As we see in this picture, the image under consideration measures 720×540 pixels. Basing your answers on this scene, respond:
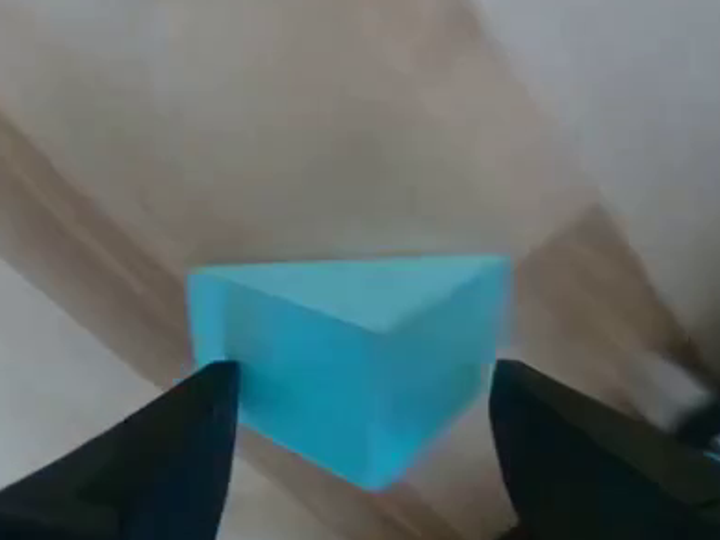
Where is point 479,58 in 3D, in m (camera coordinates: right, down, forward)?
(0.020, -0.036, 0.104)

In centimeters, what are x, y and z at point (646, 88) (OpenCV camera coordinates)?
(5.1, -3.2, 11.2)

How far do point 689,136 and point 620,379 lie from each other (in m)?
0.05

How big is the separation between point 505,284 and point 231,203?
0.06 metres

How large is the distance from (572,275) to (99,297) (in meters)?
0.09

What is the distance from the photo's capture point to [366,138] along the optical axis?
10.7 centimetres

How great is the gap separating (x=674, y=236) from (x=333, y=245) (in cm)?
6.9

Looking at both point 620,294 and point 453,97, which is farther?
point 620,294

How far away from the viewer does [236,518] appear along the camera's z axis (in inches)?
5.38

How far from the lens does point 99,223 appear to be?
0.10 m

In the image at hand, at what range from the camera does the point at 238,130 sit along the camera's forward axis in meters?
0.10

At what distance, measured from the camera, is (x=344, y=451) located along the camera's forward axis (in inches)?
4.18

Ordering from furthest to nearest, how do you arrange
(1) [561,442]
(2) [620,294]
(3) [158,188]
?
(2) [620,294]
(3) [158,188]
(1) [561,442]

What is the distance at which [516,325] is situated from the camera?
0.418ft

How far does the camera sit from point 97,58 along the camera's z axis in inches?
3.69

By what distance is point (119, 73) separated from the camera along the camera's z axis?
0.10 metres

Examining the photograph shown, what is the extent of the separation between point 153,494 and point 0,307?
0.220 feet

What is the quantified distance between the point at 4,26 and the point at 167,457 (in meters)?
0.07

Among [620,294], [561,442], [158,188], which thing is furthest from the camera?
[620,294]

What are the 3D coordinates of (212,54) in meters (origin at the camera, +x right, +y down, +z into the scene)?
(-0.024, -0.035, 0.097)

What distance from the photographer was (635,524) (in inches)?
2.65
